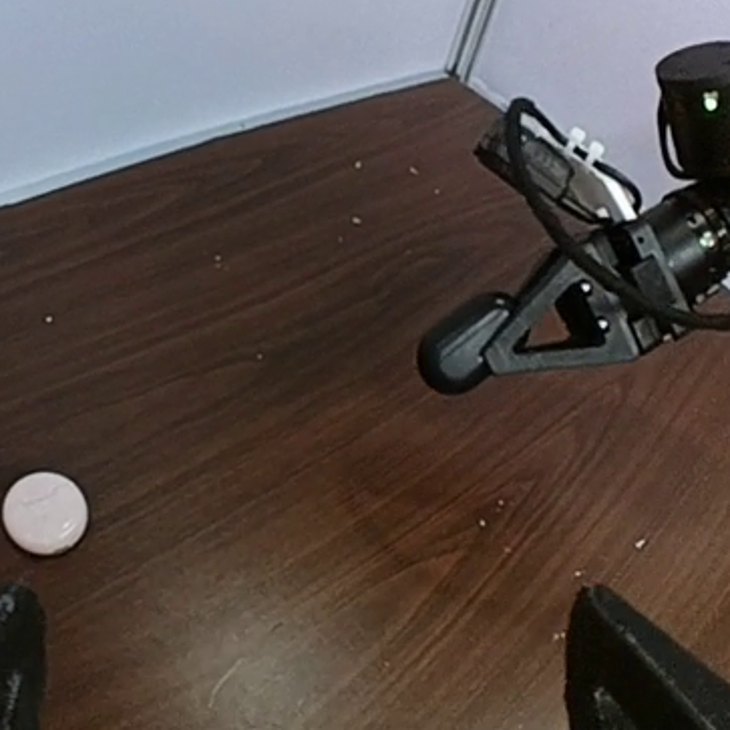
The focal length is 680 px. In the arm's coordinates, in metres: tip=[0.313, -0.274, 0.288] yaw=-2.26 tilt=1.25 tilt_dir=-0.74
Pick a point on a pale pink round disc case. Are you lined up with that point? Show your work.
Pale pink round disc case: at (47, 511)
Going straight down, the gripper lands: below the picture
Error right in the picture: about -0.103 m
Error up in the picture: about 0.130 m
Picture right, in the arm's axes = (cos(yaw), sin(yaw)) = (cos(-2.26), sin(-2.26)) = (-0.636, -0.772)
Picture up, in the arm's axes = (-sin(yaw), cos(yaw)) = (0.772, -0.636)
Move = error right * picture right + error up * picture up = -0.103 * (-0.636, -0.772) + 0.130 * (0.772, -0.636) = (0.166, -0.003) m
Goal = tip + move = (0.313, -0.274) + (0.166, -0.003) = (0.479, -0.277) m
Distance to move = sqrt(0.166^2 + (-0.003)^2) = 0.166 m
Lined up (within 0.02 m)? 0.166 >= 0.02, so no
